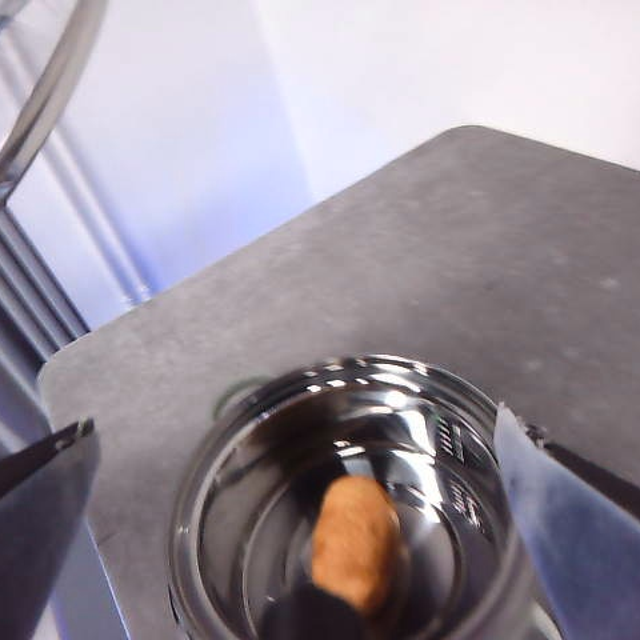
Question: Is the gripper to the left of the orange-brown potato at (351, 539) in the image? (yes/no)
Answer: yes

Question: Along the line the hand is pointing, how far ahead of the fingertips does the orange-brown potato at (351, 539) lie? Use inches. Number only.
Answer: 7.8

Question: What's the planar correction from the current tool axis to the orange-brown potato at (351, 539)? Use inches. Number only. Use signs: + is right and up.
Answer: 1.3, -8.0

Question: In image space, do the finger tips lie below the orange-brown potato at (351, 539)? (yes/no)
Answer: no

